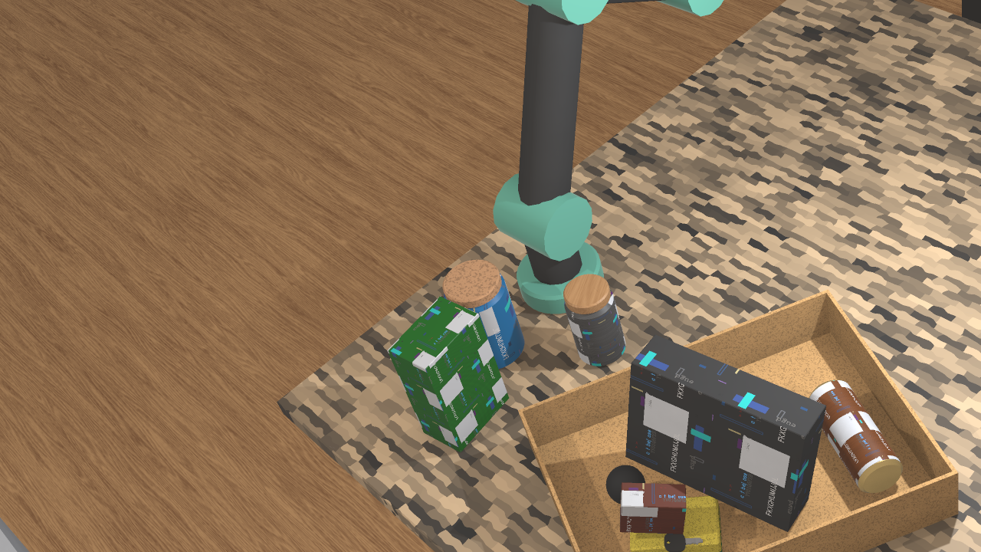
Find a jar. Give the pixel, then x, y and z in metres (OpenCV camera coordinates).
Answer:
[490, 304], at (0.000, 0.036, 1.702)

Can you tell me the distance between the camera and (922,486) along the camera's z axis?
1.424m

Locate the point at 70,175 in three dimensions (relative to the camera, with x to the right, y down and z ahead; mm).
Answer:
(-1104, -265, 3591)

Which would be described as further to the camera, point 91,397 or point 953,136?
point 91,397

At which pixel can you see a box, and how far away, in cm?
(449,373), 162.8 cm

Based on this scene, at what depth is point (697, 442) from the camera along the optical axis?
1.494m

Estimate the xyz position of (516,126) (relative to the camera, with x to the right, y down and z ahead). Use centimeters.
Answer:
(6.2, -35.8, 328.1)

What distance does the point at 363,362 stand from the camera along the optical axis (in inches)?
72.89

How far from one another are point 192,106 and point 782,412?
2580mm

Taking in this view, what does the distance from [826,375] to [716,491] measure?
0.756 feet

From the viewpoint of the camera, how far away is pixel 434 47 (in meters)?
3.598

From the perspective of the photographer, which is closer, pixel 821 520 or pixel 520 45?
pixel 821 520

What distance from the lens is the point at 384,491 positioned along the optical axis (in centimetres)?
168.8

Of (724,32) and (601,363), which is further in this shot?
(724,32)

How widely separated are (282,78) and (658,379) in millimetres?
2403

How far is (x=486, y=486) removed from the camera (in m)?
1.656

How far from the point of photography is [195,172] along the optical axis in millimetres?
3467

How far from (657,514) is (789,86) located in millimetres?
827

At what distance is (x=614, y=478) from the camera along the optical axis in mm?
1537
